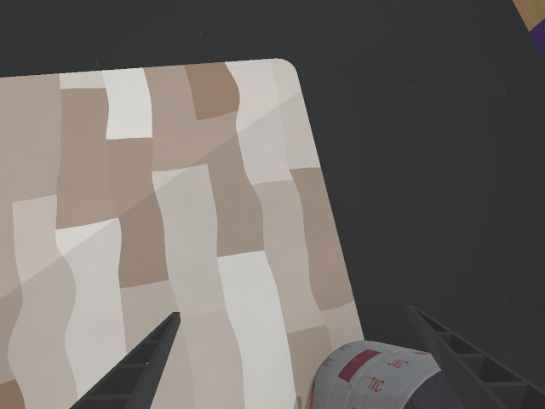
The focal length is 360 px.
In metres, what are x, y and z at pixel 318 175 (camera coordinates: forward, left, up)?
(0.267, -0.034, 0.022)

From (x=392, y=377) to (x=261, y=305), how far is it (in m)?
0.100

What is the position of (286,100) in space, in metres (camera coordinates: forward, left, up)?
(0.279, -0.011, 0.079)

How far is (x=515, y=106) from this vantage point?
0.320 m

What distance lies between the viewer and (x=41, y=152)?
0.777 ft

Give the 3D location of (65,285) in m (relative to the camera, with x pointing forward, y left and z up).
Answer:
(0.219, 0.124, -0.049)

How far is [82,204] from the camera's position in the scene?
0.233m

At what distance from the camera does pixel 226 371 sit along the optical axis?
222 millimetres

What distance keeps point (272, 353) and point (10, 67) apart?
0.261m

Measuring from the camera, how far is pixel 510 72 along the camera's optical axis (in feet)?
1.082

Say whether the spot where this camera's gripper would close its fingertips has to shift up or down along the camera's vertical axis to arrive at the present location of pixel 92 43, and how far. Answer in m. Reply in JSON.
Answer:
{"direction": "up", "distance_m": 0.158}

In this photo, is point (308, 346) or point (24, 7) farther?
point (24, 7)

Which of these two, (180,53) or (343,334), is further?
(180,53)

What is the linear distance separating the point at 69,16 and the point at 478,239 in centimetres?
34.8

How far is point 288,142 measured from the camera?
27.0 centimetres

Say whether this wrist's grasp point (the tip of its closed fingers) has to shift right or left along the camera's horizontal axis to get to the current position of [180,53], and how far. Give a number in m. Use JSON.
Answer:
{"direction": "left", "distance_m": 0.078}

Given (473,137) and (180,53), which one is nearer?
(180,53)

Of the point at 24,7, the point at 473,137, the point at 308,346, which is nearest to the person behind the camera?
the point at 308,346

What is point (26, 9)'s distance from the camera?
0.264 metres

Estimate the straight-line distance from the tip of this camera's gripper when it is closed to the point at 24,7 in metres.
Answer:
0.292

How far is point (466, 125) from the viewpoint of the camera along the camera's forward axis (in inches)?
12.02

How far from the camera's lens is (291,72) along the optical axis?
0.287 meters

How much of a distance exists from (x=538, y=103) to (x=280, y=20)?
241 millimetres

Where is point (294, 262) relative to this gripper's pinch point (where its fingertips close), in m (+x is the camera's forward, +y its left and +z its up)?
(0.111, -0.007, 0.002)

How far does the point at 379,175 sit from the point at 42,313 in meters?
0.241

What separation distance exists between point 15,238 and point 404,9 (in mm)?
354

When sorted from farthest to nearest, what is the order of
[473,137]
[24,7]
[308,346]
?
1. [473,137]
2. [24,7]
3. [308,346]
